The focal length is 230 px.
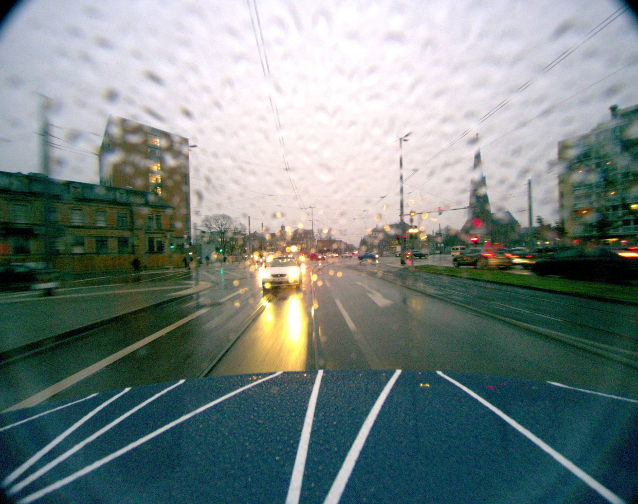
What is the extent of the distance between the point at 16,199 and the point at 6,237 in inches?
207

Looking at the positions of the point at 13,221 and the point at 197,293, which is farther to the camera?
the point at 13,221

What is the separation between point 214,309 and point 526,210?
38.3 metres

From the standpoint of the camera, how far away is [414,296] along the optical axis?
8.02 metres

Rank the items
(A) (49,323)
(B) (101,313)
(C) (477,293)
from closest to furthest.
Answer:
1. (A) (49,323)
2. (B) (101,313)
3. (C) (477,293)

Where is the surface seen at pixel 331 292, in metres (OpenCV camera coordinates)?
(0.57, 1.72, 9.76)

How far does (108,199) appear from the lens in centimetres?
3882

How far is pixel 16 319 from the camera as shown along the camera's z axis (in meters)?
6.67

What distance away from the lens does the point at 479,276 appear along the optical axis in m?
12.4

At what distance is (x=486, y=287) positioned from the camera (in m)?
9.40

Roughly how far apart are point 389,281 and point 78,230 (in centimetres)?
4708

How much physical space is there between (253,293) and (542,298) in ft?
34.5

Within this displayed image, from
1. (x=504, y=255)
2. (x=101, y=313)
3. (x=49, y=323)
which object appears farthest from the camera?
(x=504, y=255)

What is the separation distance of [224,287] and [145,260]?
28.5 m

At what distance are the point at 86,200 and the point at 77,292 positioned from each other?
3465 cm

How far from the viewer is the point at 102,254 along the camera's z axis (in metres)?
37.6

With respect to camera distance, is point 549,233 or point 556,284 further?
point 549,233

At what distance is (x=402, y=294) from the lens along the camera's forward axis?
28.0 feet

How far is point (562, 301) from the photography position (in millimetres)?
6732

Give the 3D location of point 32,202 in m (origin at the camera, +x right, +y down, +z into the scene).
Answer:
(-39.84, -6.92, 32.69)

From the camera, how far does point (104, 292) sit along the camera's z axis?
1223 centimetres

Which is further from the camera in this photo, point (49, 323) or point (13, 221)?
point (13, 221)

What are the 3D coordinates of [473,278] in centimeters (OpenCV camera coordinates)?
(809, 137, 1190)
